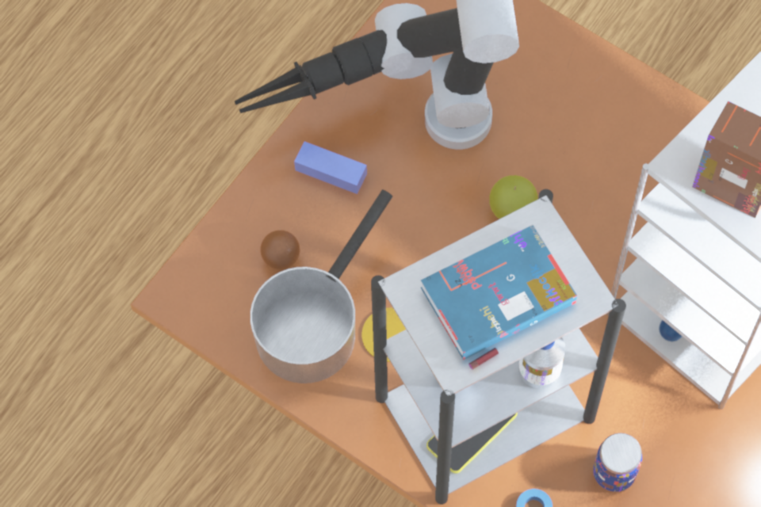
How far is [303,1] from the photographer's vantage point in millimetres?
4273

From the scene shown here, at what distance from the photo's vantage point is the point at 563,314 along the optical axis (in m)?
2.689

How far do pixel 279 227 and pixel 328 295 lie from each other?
0.157 metres

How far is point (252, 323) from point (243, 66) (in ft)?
4.025

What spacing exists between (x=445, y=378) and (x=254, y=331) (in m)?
0.532

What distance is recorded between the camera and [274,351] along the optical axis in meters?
3.177

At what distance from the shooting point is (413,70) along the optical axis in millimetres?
3272

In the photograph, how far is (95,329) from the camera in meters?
3.955

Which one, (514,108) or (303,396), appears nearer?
(303,396)

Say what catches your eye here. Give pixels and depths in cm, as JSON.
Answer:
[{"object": "jar", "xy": [617, 462], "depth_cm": 299.2}, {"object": "block", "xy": [330, 167], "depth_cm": 328.3}]

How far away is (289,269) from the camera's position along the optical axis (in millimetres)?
3138

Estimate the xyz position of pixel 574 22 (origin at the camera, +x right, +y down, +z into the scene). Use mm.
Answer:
(346, -413, 3434)

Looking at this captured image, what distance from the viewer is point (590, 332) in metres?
3.189

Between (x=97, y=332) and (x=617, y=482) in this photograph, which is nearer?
(x=617, y=482)

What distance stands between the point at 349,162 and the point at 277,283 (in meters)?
0.270

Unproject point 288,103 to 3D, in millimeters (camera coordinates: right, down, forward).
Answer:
(-200, -326, 4167)

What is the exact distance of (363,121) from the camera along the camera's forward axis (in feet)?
11.012

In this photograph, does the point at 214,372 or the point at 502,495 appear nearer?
the point at 502,495
